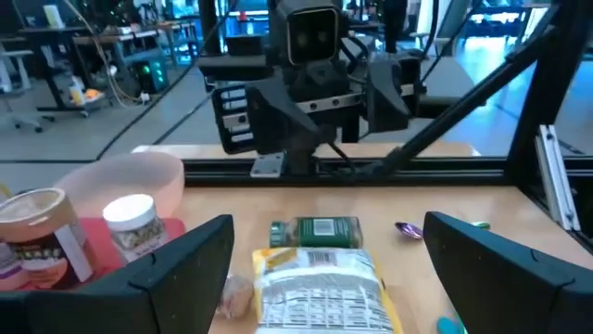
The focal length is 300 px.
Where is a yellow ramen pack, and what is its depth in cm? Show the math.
Location: (320, 289)
Endpoints: (255, 290), (384, 290)
Size in the image = 384 − 255 = 129 px
Actual size ≈ 12.7 cm
Depth = focal length × actual size ÷ size in the image = 300 × 12.7 ÷ 129 = 29.5 cm
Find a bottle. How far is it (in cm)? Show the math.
Location: (334, 232)
Endpoints: (270, 232), (361, 232)
Size in the image = 361 − 270 = 91 px
Actual size ≈ 10.8 cm
Depth = focal length × actual size ÷ size in the image = 300 × 10.8 ÷ 91 = 35.6 cm
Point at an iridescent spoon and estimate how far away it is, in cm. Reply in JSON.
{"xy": [410, 230], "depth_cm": 39.1}
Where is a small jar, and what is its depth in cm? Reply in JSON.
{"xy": [134, 224], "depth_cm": 27.7}
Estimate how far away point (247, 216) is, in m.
0.446
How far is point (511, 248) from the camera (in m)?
0.074
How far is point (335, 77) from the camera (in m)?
0.257
